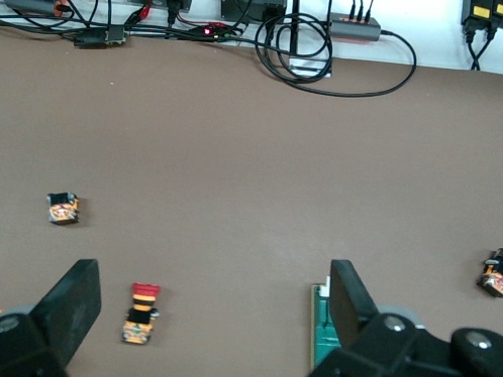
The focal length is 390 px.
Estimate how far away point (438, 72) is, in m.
0.731
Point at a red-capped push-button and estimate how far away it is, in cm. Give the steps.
Position in the image: (141, 312)
Edge pixels: (129, 311), (155, 317)
Apparent size = sqrt((155 - 129)^2 + (317 - 311)^2) = 27 px
Real size: about 3.5 cm
Depth = focal length * real size / apparent size = 390 * 3.5 / 27 = 50.6 cm
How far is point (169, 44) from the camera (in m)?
0.717
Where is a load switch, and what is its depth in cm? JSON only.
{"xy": [322, 328], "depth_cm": 52.3}
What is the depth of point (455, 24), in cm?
78.9
